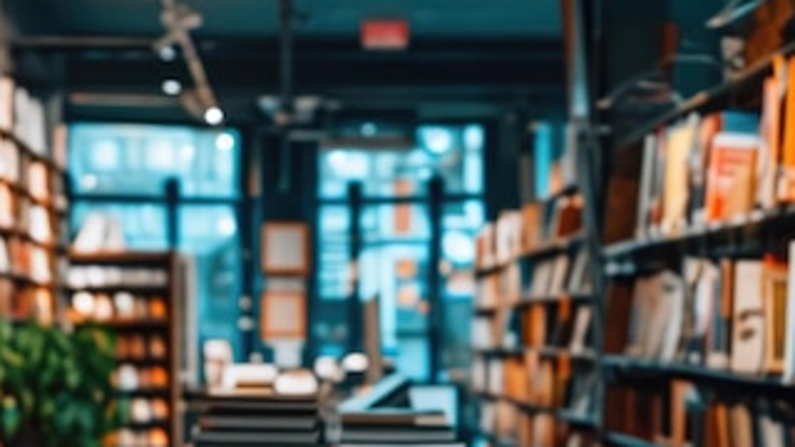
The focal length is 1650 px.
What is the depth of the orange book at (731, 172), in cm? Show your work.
Opposite edges: (733, 133), (726, 220)
True size ≈ 29.2 cm
Apparent size = √((733 − 726)² + (220 − 133)²) = 87 px
Distance = focal length × true size ÷ apparent size = 1650 × 29.2 ÷ 87 = 553.8 cm
